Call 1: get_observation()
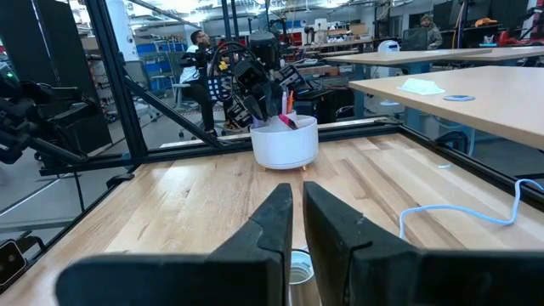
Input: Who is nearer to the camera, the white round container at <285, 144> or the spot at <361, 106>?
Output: The white round container at <285, 144>
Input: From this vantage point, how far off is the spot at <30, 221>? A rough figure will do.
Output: 2.3 m
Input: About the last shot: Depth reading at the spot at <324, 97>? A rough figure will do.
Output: 2.5 m
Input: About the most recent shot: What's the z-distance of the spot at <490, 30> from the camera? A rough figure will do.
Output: 3.2 m
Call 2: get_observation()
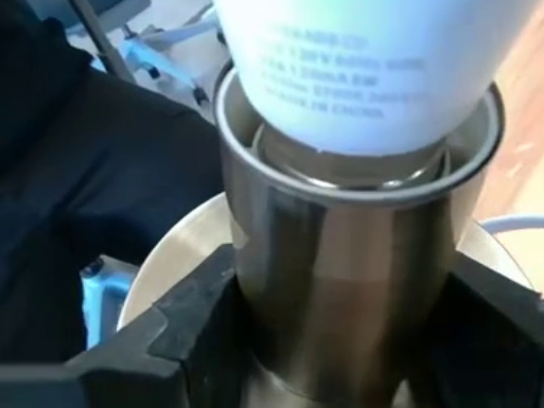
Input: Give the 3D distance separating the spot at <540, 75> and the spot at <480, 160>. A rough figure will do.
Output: 0.4 m
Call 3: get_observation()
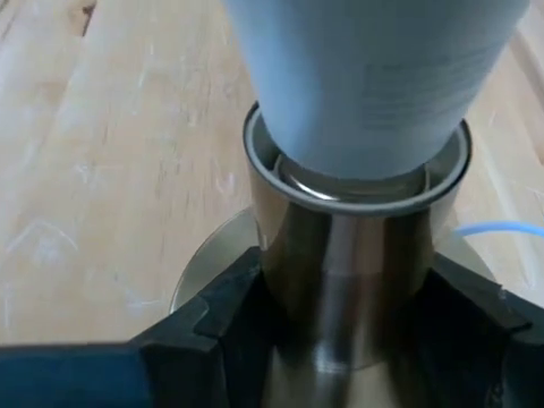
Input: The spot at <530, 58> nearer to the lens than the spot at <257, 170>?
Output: No
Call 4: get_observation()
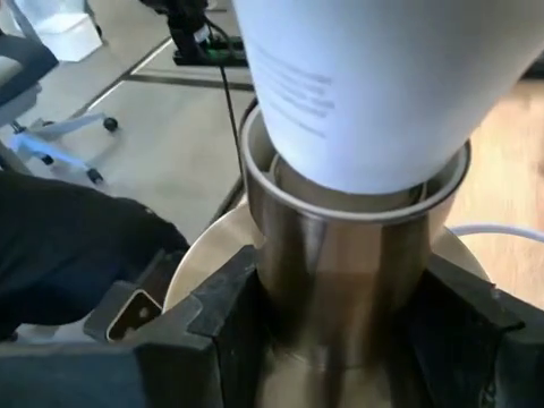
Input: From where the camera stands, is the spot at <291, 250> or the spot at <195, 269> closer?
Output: The spot at <291, 250>
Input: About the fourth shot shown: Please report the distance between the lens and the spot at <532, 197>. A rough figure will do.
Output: 0.3 m
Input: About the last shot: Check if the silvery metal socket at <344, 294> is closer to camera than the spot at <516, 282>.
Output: Yes
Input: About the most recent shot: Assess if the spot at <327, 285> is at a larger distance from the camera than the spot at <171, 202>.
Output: No
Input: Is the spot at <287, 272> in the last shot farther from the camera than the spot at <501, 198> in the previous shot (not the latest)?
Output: No
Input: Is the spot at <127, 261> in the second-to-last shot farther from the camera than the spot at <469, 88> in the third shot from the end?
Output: Yes
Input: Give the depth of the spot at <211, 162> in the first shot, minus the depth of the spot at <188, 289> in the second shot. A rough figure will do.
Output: 0.6 m
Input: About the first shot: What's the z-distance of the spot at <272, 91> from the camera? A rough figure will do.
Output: 0.6 m
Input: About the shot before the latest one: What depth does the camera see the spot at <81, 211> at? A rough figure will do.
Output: 0.2 m
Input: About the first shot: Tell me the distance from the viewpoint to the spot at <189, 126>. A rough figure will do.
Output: 0.8 m
